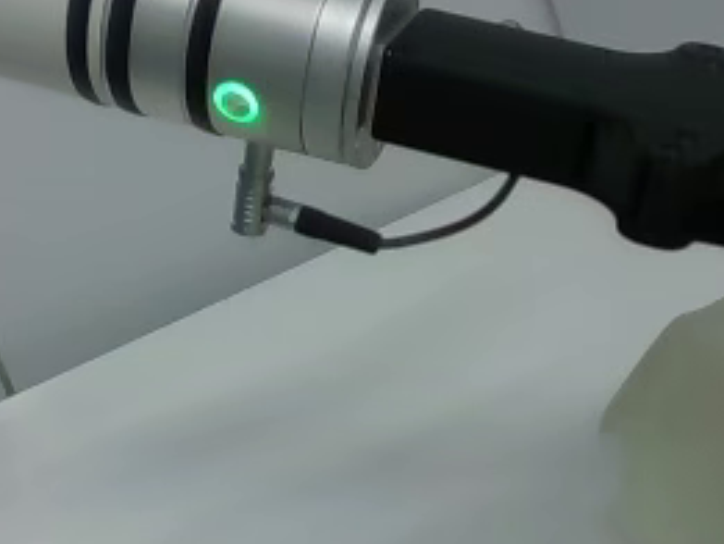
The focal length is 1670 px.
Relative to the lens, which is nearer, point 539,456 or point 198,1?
point 198,1

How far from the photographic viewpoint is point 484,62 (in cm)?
43.6

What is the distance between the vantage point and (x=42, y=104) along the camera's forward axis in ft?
2.81

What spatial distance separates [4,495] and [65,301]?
0.17m

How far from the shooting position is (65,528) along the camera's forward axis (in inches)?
26.57

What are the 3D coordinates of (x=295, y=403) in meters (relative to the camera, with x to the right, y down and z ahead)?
(-0.029, 0.057, 0.724)

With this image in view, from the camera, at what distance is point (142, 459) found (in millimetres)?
721

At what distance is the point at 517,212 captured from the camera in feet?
2.88

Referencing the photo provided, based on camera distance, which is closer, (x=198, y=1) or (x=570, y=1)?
(x=198, y=1)

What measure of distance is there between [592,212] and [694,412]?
351 mm

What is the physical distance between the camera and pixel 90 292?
89.2 cm

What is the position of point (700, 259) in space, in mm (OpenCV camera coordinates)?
(146, -5, 728)

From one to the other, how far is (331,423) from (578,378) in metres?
0.11

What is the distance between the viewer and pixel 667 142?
41.3cm

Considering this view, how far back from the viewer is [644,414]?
1.592 feet

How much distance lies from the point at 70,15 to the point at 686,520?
0.695ft

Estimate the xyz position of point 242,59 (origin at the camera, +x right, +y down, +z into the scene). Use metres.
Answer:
(-0.032, -0.056, 0.447)

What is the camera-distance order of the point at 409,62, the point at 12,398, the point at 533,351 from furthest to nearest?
the point at 12,398, the point at 533,351, the point at 409,62

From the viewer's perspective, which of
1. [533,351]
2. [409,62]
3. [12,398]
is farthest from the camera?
[12,398]

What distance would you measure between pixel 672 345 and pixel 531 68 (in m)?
0.12

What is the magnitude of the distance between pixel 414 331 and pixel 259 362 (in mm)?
79

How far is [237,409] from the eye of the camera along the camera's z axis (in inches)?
29.08

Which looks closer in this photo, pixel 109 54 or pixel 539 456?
pixel 109 54
